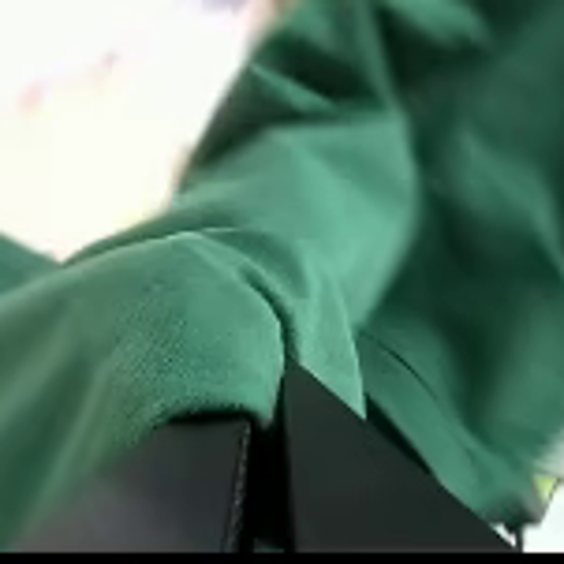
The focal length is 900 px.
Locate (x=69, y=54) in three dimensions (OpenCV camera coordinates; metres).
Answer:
(-0.149, -0.160, 0.621)

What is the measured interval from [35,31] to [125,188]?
123mm

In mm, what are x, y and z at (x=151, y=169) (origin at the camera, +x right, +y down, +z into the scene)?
(-95, -82, 649)

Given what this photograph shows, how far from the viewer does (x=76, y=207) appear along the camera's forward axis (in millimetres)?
598

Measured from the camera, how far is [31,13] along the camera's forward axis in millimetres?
608

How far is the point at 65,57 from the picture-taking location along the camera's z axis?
2.029ft

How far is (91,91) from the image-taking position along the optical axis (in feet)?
2.058

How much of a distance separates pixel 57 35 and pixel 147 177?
117mm

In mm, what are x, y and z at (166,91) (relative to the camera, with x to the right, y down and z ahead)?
(-88, -145, 675)

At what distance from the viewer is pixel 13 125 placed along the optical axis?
0.578 meters

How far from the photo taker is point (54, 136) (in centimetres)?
59.8

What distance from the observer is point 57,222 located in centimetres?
58.5

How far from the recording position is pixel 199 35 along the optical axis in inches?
28.10

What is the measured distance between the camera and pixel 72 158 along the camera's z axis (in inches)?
23.80
